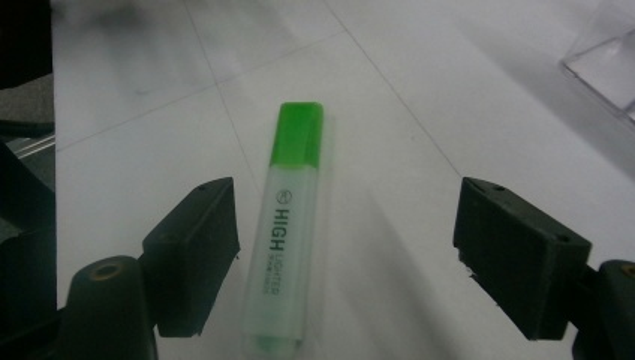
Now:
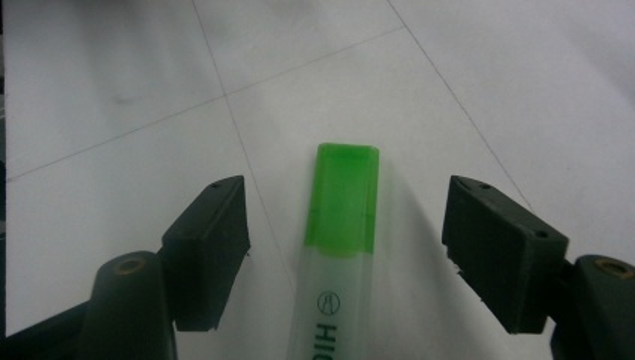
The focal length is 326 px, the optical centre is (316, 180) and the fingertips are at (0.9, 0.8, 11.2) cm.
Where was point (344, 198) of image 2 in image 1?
[295, 133]
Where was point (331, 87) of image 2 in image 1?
[292, 73]
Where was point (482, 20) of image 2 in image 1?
[401, 22]
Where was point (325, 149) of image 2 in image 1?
[284, 106]
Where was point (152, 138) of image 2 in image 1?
[162, 116]
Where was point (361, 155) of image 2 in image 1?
[308, 107]
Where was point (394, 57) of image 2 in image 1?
[338, 50]
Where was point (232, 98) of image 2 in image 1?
[222, 85]
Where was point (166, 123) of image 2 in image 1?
[173, 106]
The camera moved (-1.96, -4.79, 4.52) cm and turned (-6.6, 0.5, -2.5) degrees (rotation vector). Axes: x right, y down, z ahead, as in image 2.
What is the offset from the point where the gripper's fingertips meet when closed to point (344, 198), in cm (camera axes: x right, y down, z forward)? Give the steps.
Match in image 1: (295, 133)
Lens distortion: small
Without the rotation = (295, 133) rotated by (6.6, -0.5, 2.5) degrees = (295, 93)
Parallax in y = 93 − 198 = -105 px
Pixels from centre = 93 − 180 = -87 px
Depth = (focal length × move down − pixels from centre × move ahead) ÷ parallax = (326 × (-4.79) − (-87) × 4.52) ÷ (-105) = (-1561.54 − (-393.24)) ÷ (-105) = -1168.3 ÷ (-105) = 11.1 cm
Right of the camera = (x − centre x) × depth ÷ focal length = (344 − 316) × 11.1 ÷ 326 = 1.0 cm
Down from the camera = (y − centre y) × depth ÷ focal length = (198 − 180) × 11.1 ÷ 326 = 0.6 cm
From the fingertips = (right, down, depth) − fingertips = (1.0, 0.6, 11.1) − (0.9, 0.8, 11.2) = (0.1, -0.2, -0.1) cm
Between the fingers? yes
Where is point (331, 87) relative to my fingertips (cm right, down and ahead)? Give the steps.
Match in image 1: (292, 73)
Lens distortion: small
Without the rotation = (292, 73) rotated by (6.6, -0.5, 2.5) degrees = (294, 28)
Parallax in y = 28 − 87 = -59 px
Pixels from centre = 28 − 180 = -152 px
Depth = (focal length × move down − pixels from centre × move ahead) ÷ parallax = (326 × (-4.79) − (-152) × 4.52) ÷ (-59) = (-1561.54 − (-687.04)) ÷ (-59) = -874.5 ÷ (-59) = 14.8 cm
Right of the camera = (x − centre x) × depth ÷ focal length = (331 − 316) × 14.8 ÷ 326 = 0.7 cm
Down from the camera = (y − centre y) × depth ÷ focal length = (87 − 180) × 14.8 ÷ 326 = -4.2 cm
From the fingertips = (right, down, depth) − fingertips = (0.7, -4.2, 14.8) − (0.9, 0.8, 11.2) = (-0.2, -5.0, 3.6) cm
Between the fingers? no
